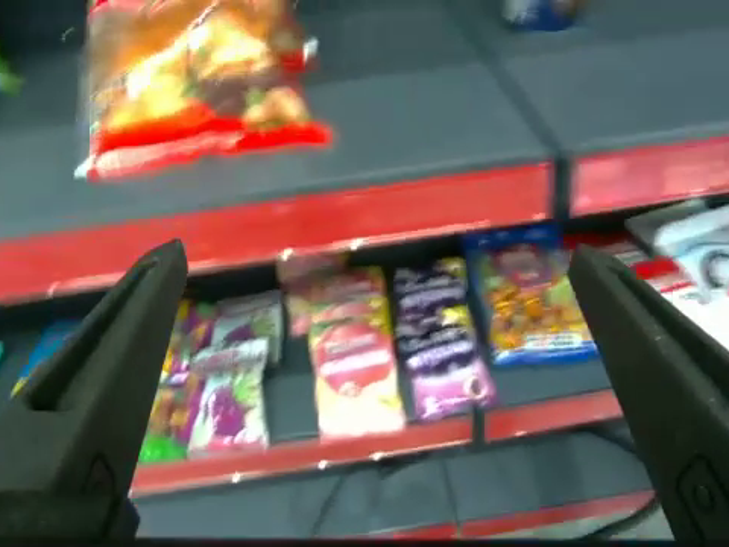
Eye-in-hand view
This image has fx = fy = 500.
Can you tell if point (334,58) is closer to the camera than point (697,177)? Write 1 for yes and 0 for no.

0

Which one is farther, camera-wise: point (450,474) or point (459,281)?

point (450,474)

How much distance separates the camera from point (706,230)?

78.5 centimeters

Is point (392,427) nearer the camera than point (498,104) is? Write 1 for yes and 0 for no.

0

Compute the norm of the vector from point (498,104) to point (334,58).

16.1 centimeters

